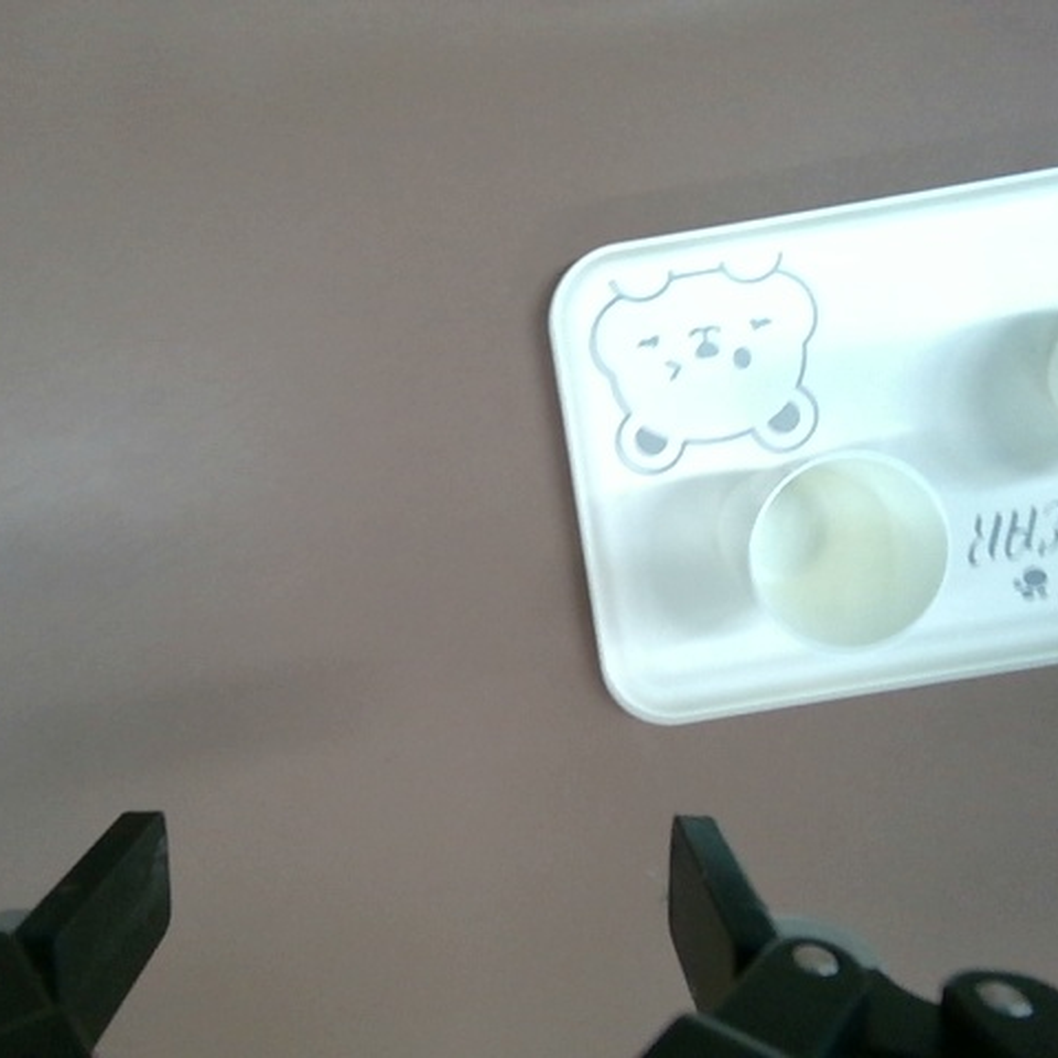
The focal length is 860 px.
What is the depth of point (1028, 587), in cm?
40.2
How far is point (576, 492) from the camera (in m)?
0.399
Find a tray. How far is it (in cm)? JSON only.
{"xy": [898, 320], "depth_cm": 38.7}
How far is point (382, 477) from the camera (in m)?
0.403
